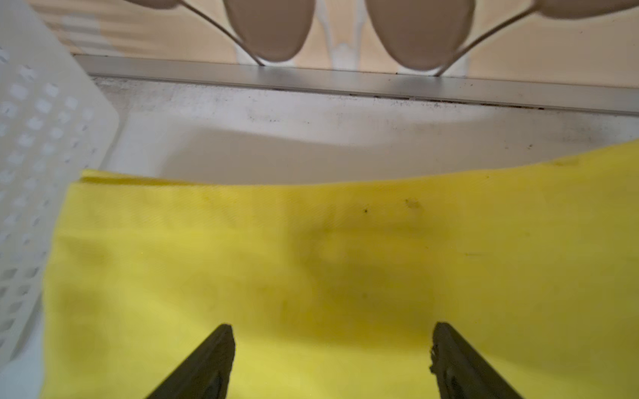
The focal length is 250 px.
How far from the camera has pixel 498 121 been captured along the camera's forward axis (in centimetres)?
18.0

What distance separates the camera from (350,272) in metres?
0.131

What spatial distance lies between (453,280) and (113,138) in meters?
0.268

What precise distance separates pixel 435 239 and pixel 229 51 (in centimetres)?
22.7

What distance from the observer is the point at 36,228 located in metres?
0.175

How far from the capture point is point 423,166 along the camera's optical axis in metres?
0.180

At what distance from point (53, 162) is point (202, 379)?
0.184 metres

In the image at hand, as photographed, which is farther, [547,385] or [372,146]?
[372,146]

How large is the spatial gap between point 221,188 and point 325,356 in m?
0.095

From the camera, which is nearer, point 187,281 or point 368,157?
point 187,281

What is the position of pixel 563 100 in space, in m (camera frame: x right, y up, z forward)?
(0.186, 0.071, 0.182)

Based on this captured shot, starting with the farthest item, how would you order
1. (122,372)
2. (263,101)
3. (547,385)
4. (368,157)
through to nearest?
(263,101) → (368,157) → (122,372) → (547,385)

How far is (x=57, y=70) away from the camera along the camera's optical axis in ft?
0.534

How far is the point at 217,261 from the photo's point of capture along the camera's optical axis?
0.453 feet

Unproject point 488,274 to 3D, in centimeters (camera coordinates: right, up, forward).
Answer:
(8.2, -3.4, 12.0)

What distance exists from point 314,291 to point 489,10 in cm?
19.8

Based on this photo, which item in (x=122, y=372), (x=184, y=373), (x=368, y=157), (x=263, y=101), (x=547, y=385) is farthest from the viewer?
(x=263, y=101)

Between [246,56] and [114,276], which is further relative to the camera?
[246,56]

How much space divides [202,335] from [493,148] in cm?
21.4

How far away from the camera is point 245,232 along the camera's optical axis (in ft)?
0.448

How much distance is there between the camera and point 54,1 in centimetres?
22.0

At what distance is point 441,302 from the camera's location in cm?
12.3

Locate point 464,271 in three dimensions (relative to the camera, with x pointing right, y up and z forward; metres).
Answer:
(0.072, -0.033, 0.122)
